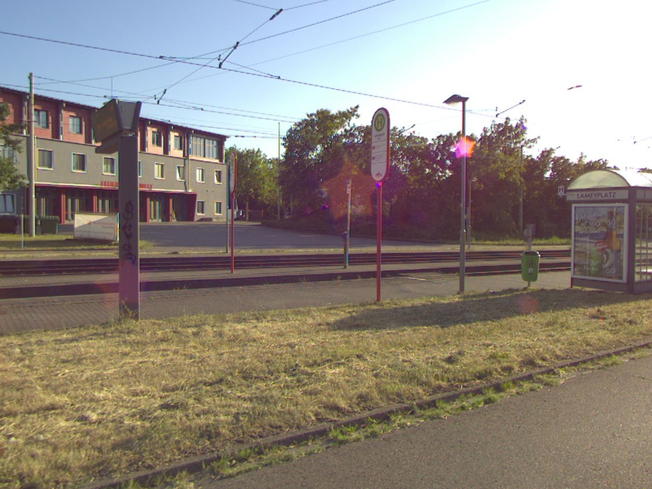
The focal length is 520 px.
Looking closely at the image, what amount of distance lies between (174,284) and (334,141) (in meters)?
46.9

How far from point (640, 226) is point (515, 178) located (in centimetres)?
5045

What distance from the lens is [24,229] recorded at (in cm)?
3538

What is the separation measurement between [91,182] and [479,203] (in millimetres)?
42412

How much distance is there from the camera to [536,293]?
1178 centimetres

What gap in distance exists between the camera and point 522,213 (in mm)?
72316

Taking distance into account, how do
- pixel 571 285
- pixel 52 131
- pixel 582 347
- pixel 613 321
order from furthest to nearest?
1. pixel 52 131
2. pixel 571 285
3. pixel 613 321
4. pixel 582 347

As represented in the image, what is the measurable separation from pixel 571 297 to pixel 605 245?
3161 millimetres

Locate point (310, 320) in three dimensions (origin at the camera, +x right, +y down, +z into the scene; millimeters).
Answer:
(-269, 1137, 8239)

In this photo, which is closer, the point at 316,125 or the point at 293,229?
the point at 293,229

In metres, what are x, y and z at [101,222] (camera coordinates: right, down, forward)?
(-14.91, -1.42, 33.13)

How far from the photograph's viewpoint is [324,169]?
190 feet

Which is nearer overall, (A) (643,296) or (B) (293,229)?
(A) (643,296)

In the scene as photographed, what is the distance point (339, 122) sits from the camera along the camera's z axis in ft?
224

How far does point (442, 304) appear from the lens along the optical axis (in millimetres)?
10035

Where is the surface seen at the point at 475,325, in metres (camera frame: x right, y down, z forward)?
(2.16, 1.14, 8.03)

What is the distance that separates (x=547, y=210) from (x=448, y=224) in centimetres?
2559

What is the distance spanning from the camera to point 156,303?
944 cm

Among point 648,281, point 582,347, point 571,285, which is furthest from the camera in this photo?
point 648,281

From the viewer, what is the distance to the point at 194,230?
4508cm

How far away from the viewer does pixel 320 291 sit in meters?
11.7

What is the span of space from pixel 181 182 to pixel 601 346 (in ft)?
211

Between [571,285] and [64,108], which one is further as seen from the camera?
[64,108]
